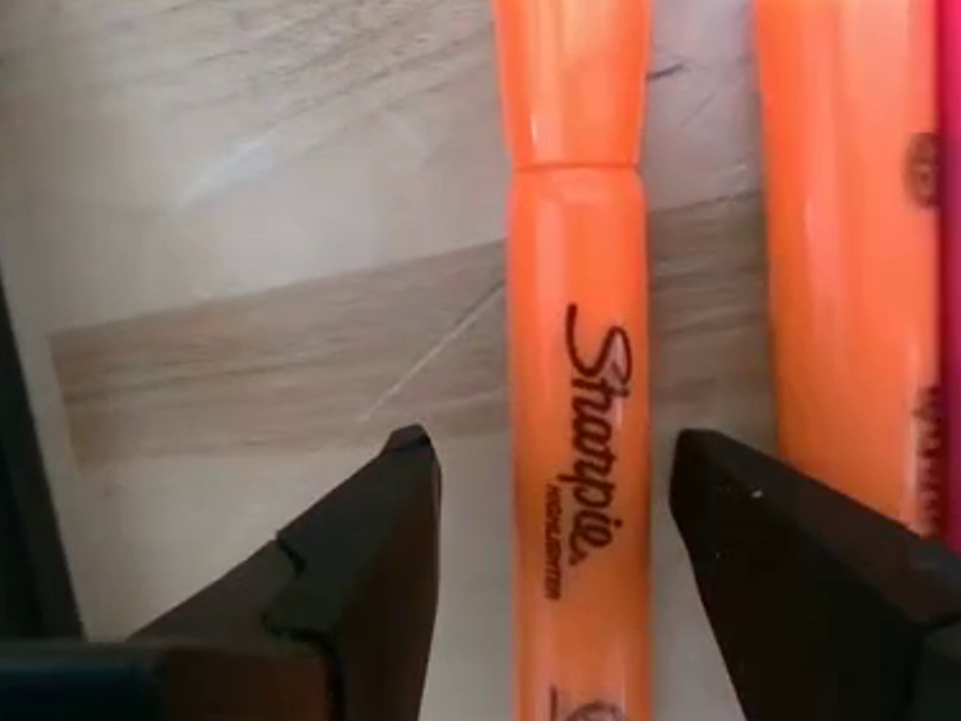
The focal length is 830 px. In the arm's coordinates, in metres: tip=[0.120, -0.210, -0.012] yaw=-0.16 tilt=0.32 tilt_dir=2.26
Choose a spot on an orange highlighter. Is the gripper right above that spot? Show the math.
Orange highlighter: pixel (577, 332)
Going straight down, the gripper lands at: (555, 458)
Gap right in the picture ≈ 0.004 m
Gap up in the picture ≈ 0.020 m
Picture right, in the arm's axes = (cos(yaw), sin(yaw)) = (cos(-0.16), sin(-0.16)) = (0.987, -0.159)
Picture up, in the arm's axes = (-sin(yaw), cos(yaw)) = (0.159, 0.987)
Move = gap right × picture right + gap up × picture up = 0.004 × (0.987, -0.159) + 0.020 × (0.159, 0.987) = (0.007, 0.019) m
Goal = tip + move = (0.120, -0.210) + (0.007, 0.019) = (0.127, -0.191) m
Distance to move = √(0.007² + 0.019²) = 0.02025 m
Lined up (within 0.02 m)? 0.02025 ≥ 0.02, so no
